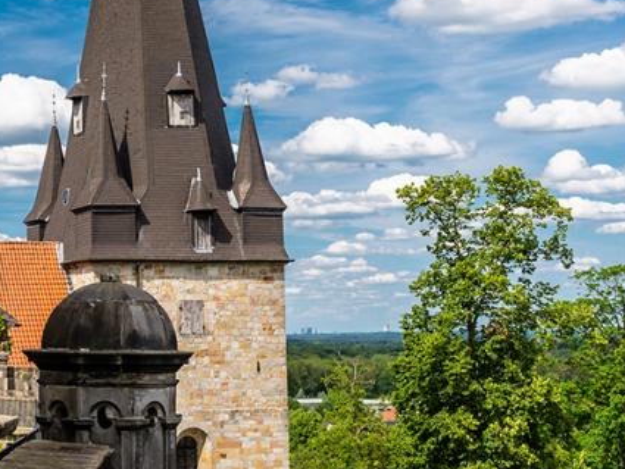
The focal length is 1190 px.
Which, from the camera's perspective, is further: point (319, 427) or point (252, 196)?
point (319, 427)

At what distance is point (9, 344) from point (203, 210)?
10.3 metres

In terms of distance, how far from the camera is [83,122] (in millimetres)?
34854

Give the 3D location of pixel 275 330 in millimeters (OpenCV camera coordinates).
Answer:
(-1050, 2686, 33577)

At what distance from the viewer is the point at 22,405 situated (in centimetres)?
1952

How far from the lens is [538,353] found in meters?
26.4

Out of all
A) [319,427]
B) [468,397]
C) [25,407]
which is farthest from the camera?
[319,427]

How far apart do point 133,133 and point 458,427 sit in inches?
544

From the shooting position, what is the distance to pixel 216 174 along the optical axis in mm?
33956

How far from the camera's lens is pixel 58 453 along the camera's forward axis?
7754 millimetres

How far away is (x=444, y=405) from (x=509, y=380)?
1.45m

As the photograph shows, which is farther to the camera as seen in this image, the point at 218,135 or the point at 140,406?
the point at 218,135

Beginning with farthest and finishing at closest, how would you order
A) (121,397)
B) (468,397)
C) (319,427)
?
1. (319,427)
2. (468,397)
3. (121,397)

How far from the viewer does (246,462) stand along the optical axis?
32601 millimetres

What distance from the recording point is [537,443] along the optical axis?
25624 millimetres

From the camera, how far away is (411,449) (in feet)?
86.8

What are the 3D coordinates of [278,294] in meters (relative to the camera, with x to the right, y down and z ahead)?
(-0.97, 1.71, 33.81)

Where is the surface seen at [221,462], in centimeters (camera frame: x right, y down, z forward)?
(-249, 621, 3239)

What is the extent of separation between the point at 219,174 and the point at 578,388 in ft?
55.4

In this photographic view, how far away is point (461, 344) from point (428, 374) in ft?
3.03

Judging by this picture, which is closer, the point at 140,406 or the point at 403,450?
the point at 140,406

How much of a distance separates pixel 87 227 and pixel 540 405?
13.3m

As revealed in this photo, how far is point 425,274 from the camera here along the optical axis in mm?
26664
